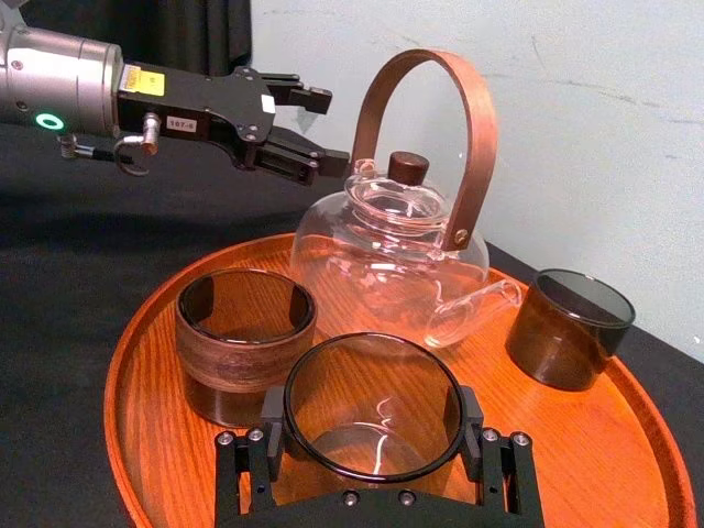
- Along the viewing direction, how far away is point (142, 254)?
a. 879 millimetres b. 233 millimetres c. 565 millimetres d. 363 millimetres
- d
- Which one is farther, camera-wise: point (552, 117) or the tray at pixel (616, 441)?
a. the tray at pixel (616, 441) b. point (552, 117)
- b
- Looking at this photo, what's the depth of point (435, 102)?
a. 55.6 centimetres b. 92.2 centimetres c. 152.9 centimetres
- a
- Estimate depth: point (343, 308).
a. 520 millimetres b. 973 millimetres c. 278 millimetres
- c
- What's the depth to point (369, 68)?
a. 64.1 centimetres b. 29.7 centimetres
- a
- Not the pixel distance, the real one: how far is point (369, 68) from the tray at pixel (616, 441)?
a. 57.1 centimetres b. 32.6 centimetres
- a
